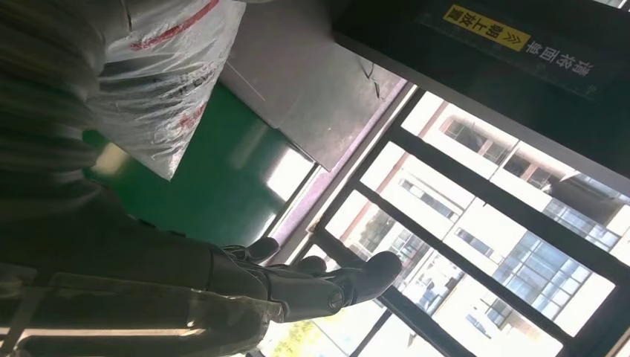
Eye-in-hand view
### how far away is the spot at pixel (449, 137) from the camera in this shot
2.1m

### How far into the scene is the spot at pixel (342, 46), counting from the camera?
0.4m

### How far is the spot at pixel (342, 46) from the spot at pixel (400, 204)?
1.8m

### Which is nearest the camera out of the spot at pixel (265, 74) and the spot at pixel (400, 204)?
the spot at pixel (265, 74)

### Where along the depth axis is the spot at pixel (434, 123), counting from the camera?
2.1m

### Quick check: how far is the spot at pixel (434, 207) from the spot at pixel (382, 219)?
0.3m

